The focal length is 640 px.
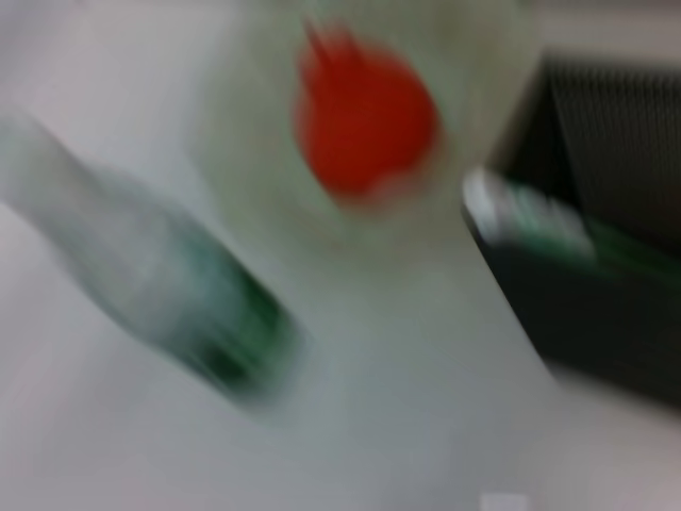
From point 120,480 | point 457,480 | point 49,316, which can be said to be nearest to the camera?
point 457,480

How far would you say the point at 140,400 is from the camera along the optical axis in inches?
18.37

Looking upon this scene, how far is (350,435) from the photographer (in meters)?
0.36

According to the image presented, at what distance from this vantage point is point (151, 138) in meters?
0.66

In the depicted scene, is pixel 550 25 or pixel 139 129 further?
pixel 139 129

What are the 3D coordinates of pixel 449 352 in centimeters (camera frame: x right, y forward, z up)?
(5.6, 35.6, -5.3)

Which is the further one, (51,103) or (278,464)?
(51,103)

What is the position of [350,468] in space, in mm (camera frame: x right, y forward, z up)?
(2, 352, -115)

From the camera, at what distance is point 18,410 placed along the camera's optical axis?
1.754ft

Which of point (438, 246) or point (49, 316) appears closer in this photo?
point (438, 246)

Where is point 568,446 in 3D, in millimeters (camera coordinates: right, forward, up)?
(101, 298, -87)

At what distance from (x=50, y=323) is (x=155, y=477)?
0.762 feet

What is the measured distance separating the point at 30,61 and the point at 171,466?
1.811 ft

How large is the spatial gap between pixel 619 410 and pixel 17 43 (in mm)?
736

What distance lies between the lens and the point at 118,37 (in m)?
0.81

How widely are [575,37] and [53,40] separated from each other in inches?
23.83

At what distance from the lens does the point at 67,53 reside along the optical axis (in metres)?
0.78

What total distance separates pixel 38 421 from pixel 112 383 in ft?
0.25

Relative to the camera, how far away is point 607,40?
0.41 meters

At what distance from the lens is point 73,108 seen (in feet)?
2.57

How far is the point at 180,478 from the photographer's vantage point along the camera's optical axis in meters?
0.41

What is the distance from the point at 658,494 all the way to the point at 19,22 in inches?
30.48

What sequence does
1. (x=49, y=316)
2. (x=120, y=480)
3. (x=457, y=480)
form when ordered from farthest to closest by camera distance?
(x=49, y=316) > (x=120, y=480) > (x=457, y=480)
